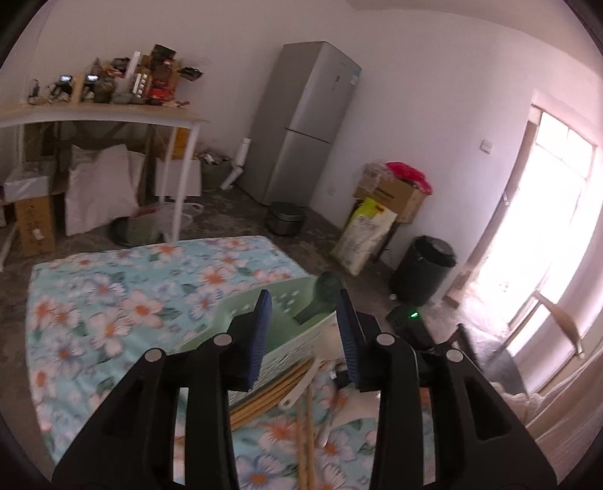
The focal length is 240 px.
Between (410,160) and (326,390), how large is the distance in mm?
1932

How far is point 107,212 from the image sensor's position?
1042mm

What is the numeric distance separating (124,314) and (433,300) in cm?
205.7

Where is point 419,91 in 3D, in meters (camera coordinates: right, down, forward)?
(1.038, -1.339, 1.540)

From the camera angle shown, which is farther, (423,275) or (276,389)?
(423,275)

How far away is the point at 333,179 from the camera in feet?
7.654

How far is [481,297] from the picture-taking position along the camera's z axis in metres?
2.203

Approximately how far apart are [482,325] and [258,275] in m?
2.333

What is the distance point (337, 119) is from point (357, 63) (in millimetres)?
750

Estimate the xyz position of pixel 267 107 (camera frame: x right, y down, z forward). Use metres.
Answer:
(-0.334, -1.319, 1.970)

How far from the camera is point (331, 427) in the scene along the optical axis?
0.239 meters

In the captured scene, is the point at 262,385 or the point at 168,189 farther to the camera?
the point at 168,189

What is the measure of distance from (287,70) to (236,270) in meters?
2.119

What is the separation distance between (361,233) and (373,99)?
1.361 meters

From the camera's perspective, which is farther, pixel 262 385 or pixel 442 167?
pixel 442 167

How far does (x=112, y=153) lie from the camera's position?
95.8cm

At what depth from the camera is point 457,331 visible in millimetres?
742

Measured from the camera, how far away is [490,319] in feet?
6.006

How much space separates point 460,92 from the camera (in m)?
1.287

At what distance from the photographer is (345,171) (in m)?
2.218

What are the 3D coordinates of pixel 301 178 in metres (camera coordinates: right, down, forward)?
(-0.003, -0.648, 2.240)

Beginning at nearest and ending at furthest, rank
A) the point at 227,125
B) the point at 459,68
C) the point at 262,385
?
the point at 262,385 < the point at 459,68 < the point at 227,125

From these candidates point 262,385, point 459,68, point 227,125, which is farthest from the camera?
point 227,125
